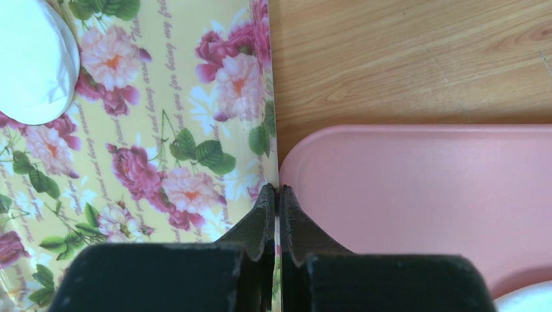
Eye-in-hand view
Prompt: State whether the floral sheet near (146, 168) appears left or right of the gripper. Tell me briefly.
Response: The floral sheet? left.

Prompt: side-to-side offset of the dough near (39, 49) from fingertips
Tell me briefly.
Response: Best guess: 120 millimetres to the left.

Prompt: How far must the arm move sideways so the gripper is aligned with the pink tray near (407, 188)? Tell me briefly.
Response: Looks like 68 millimetres to the right.

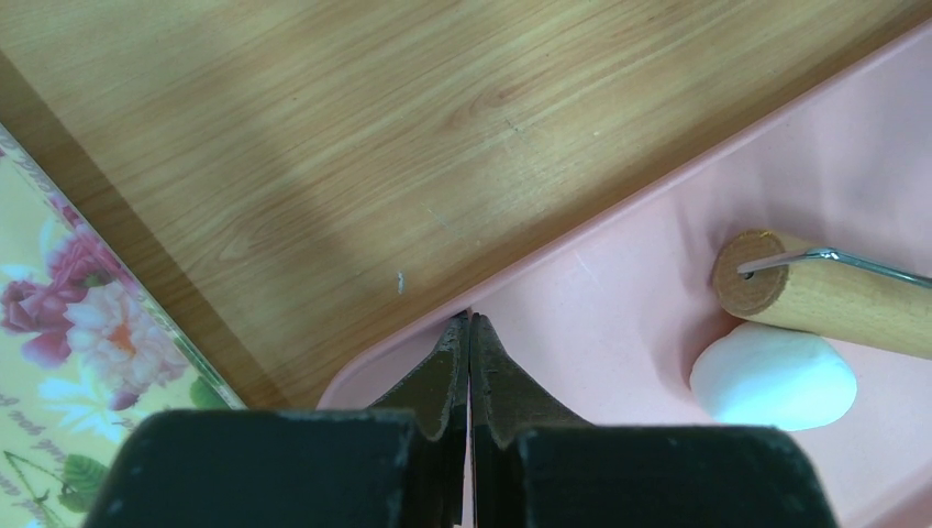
Prompt: State whether the dough appears left or right of the gripper. Tell me briefly.
Response: The dough? right.

Prompt: side-to-side offset of the wooden roller from fingertips
Tell me briefly.
Response: Best guess: 110 millimetres to the right.

Prompt: How far must the arm move sideways so the gripper is aligned with the thin metal rod? Tell me briefly.
Response: Looks like 105 millimetres to the right.

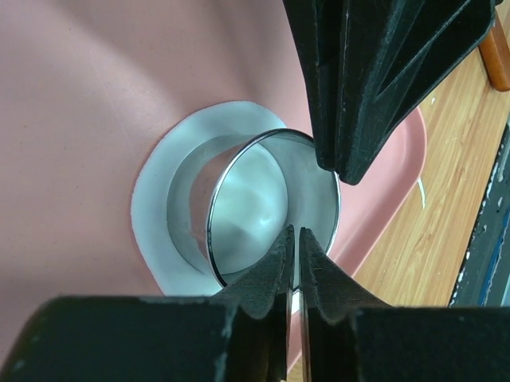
Prompt: State whether the pink tray near (85, 73) appears left or right of the gripper. Tell me briefly.
Response: The pink tray near (85, 73)? left.

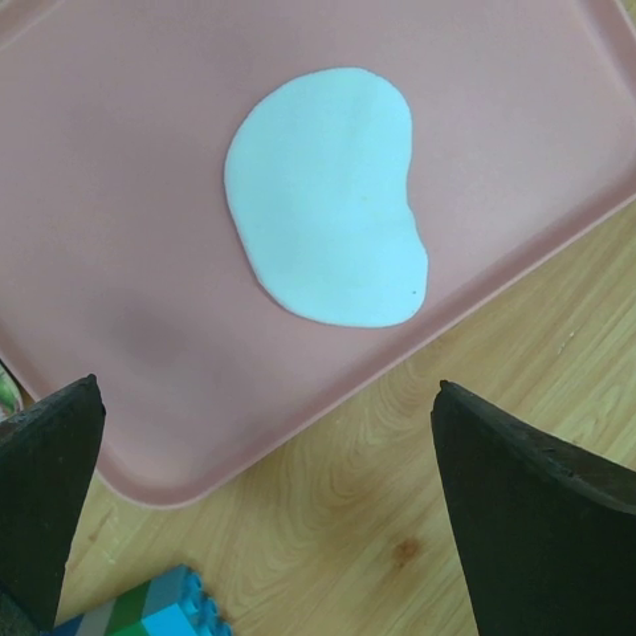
Prompt: State whether the pink tray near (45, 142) appears left or right of the gripper. Tell me briefly.
Response: The pink tray? left.

